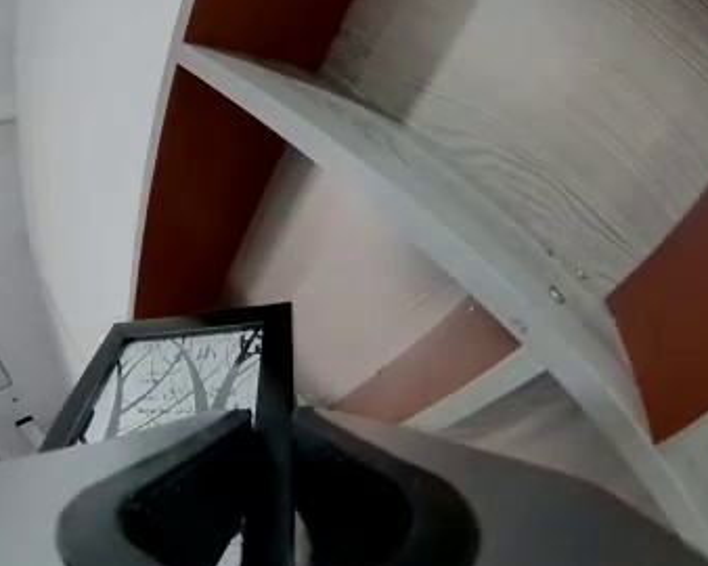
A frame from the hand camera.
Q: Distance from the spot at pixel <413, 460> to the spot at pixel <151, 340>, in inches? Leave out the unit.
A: 4.9
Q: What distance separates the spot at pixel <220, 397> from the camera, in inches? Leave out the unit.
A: 4.6
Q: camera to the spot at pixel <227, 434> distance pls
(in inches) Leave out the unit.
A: 3.5
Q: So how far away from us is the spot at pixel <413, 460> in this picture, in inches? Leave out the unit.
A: 3.0
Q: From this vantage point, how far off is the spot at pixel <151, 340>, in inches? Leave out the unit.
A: 5.1
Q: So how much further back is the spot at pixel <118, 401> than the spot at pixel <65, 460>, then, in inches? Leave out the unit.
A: 2.2
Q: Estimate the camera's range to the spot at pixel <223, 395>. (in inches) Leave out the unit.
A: 4.6
